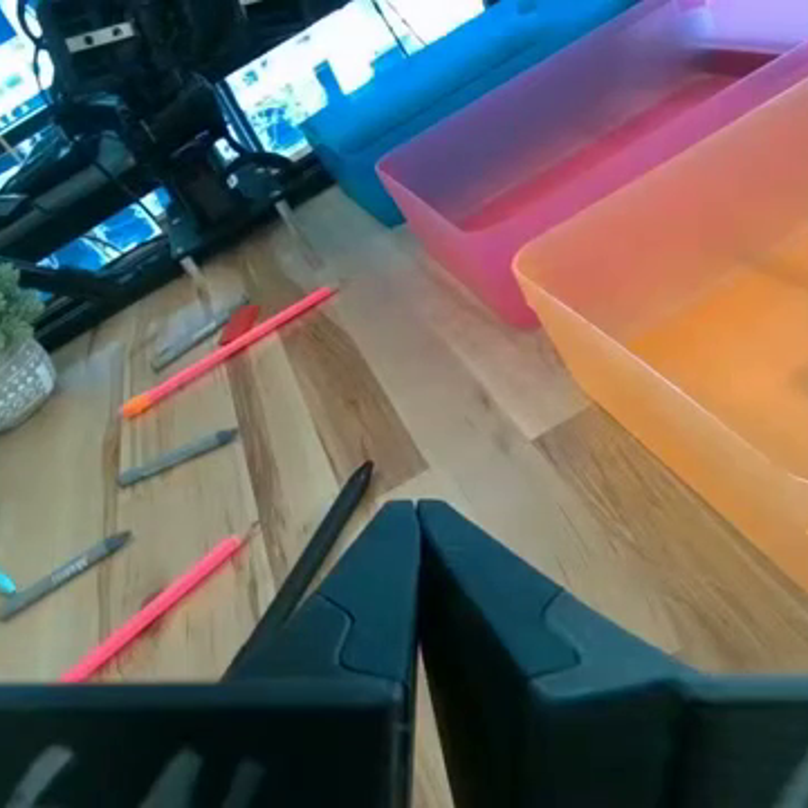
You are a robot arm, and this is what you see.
Is the orange bin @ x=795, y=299 on the left or right of the gripper as seen in the photo?
=> right
From fingertips to the pink pen @ x=232, y=546, what's the distance?
=> 26.8 cm
What's the along-axis gap between the gripper tips and the orange bin?
=> 21.8 cm
